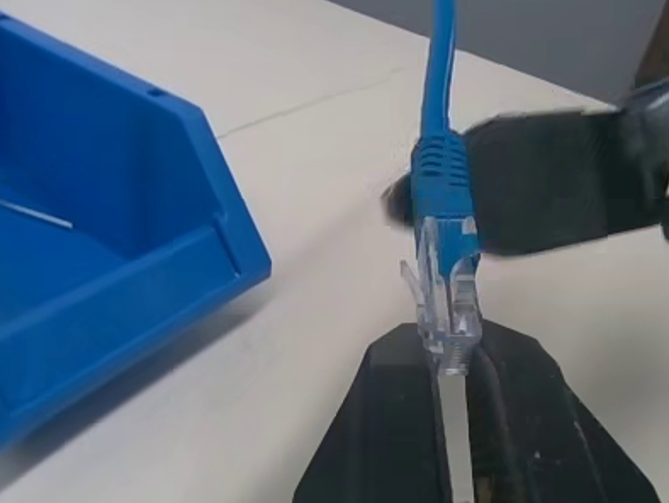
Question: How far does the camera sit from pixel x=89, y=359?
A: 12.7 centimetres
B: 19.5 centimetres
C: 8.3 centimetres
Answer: B: 19.5 centimetres

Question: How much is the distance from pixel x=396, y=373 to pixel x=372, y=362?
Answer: 0.3 centimetres

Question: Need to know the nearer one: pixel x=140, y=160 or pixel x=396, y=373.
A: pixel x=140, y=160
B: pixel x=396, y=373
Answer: B: pixel x=396, y=373

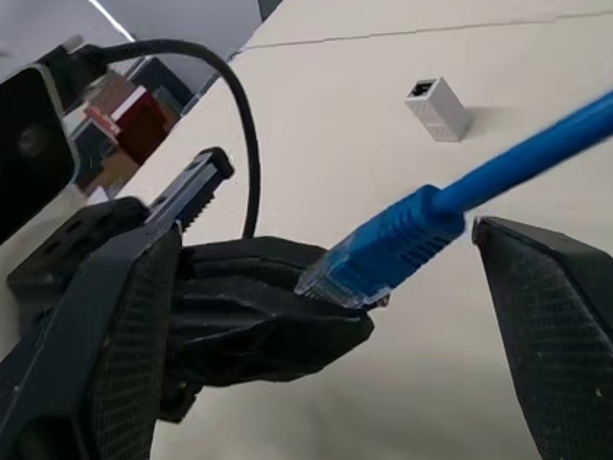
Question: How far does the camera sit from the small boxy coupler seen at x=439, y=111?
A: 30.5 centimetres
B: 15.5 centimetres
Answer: A: 30.5 centimetres

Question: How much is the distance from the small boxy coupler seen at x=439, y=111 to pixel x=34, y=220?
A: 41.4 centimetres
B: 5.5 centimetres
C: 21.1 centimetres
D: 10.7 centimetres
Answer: C: 21.1 centimetres

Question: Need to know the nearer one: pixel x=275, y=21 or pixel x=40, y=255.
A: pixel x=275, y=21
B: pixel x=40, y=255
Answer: B: pixel x=40, y=255

